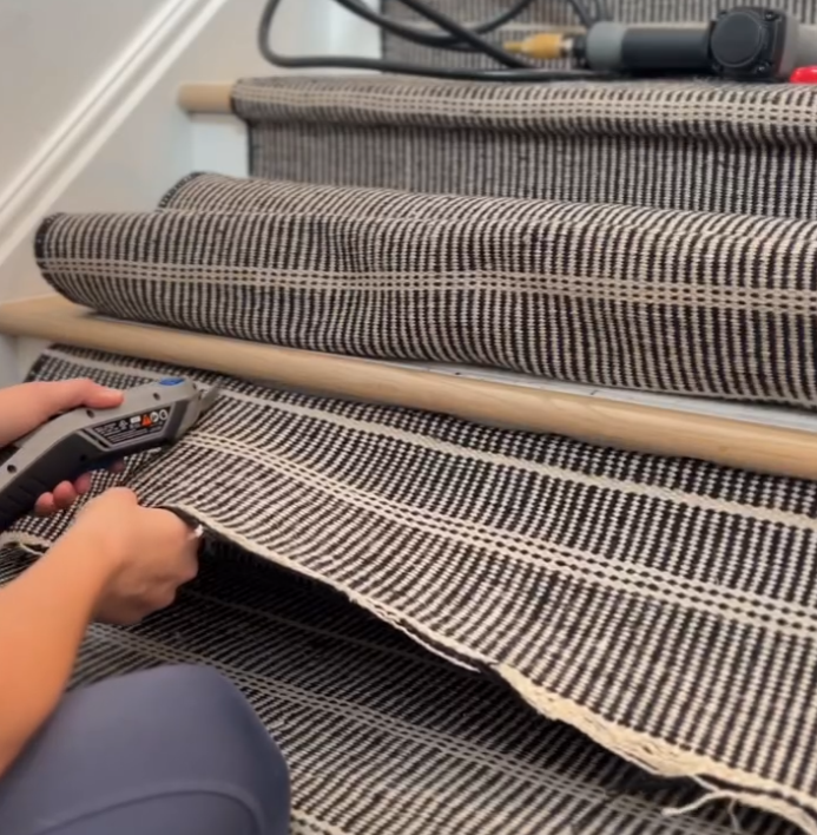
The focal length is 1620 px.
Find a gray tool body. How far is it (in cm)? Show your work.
Position in the image: (704, 46)
Edge pixels: (574, 51), (815, 44)
Apparent size = √((815 − 574)² + (51 − 44)²) = 241 px
True size ≈ 25.0 cm
Depth = focal length × true size ÷ apparent size = 1620 × 25.0 ÷ 241 = 168.0 cm
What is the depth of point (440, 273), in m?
1.457
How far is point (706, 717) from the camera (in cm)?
121.0
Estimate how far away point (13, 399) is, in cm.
148.2
